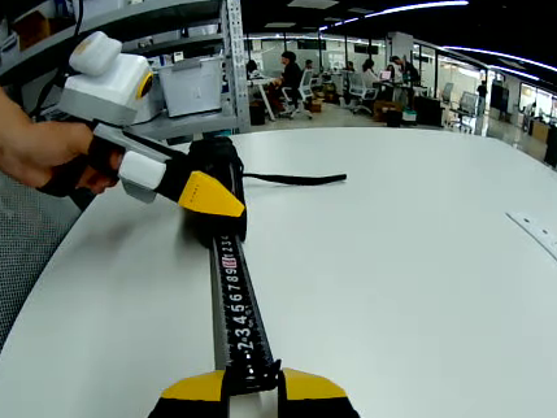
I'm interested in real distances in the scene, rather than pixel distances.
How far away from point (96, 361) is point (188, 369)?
0.221 ft

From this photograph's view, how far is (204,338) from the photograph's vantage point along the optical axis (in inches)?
6.06

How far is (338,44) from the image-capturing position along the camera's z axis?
543.9cm

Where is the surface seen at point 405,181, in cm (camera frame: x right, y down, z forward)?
(18.2, -4.4, 36.3)

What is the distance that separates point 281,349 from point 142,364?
8.7cm

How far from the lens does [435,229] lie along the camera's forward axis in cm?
25.5

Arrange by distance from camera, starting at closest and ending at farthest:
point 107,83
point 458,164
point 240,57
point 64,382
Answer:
point 64,382
point 107,83
point 458,164
point 240,57

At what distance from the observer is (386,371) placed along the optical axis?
129 mm

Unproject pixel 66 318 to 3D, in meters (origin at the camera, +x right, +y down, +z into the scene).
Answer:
(-0.169, 0.083, 0.158)

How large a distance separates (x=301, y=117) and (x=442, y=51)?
4.145 m

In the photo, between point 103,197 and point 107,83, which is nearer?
point 107,83

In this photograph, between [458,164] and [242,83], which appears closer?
[458,164]

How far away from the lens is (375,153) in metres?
0.465

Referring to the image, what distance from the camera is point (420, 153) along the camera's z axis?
0.485 metres

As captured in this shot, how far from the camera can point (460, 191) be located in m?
0.338

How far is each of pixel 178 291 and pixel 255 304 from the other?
74 millimetres

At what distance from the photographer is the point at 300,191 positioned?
13.16 inches

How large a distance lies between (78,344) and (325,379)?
171 mm

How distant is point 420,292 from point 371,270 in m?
0.043

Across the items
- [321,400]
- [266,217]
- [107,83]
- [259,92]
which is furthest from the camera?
[259,92]

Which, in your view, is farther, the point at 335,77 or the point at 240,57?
the point at 335,77

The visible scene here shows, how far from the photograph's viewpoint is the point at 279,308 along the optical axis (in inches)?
6.93

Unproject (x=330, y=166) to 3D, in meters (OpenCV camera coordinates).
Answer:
(0.078, -0.064, 0.406)
